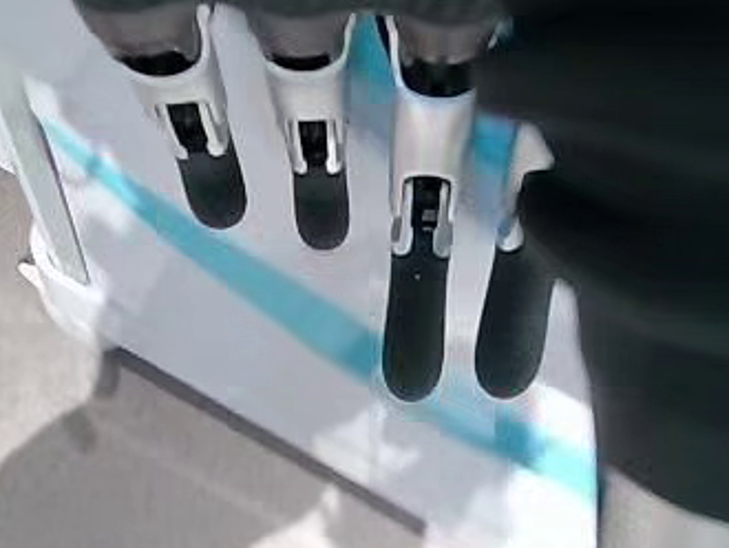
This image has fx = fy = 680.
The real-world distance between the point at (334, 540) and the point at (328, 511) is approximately 1.2 inches.
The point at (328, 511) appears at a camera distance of 26.1 inches.
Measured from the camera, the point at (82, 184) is 15.1 inches away.
